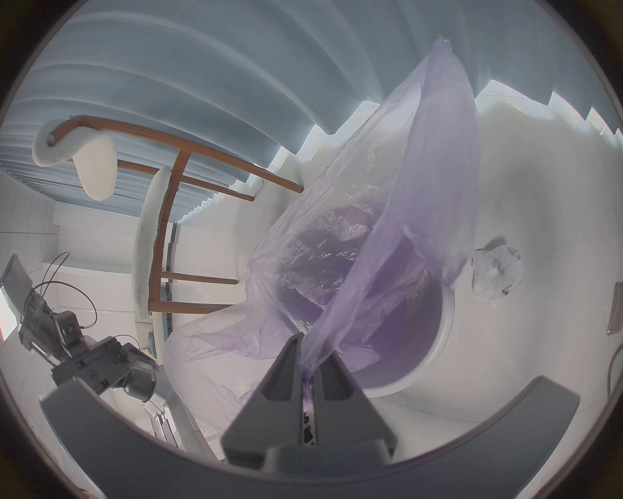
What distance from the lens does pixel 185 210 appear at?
179.5 cm

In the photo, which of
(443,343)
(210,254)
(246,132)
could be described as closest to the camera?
(443,343)

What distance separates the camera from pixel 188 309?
1.205 feet

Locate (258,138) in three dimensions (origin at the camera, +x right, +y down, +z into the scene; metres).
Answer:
(-0.208, -0.443, 0.580)

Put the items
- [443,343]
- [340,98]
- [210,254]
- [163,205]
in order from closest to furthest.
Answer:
[443,343] < [163,205] < [340,98] < [210,254]

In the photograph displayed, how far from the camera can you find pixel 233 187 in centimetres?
100.3

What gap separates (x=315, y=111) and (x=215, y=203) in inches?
43.92

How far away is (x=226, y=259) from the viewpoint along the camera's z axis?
3.019 feet

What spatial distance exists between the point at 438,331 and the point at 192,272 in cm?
186.2

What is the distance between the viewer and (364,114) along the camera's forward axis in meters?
0.433

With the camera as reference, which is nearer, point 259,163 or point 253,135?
point 253,135

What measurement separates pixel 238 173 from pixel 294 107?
478mm

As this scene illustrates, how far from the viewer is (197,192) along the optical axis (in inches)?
48.14

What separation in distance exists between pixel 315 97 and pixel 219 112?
0.342 meters

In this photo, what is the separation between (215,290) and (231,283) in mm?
344

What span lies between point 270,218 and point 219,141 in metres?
0.364

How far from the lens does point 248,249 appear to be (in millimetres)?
769

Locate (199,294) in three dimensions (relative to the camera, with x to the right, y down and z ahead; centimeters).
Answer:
(-95.3, 37.6, 126.5)

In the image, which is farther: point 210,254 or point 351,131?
point 210,254

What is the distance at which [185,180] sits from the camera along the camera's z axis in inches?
21.18

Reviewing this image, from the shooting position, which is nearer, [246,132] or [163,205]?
[163,205]

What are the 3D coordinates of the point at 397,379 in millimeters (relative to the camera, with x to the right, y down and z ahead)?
(82, 121, 122)

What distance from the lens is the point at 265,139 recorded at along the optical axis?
59.5 centimetres
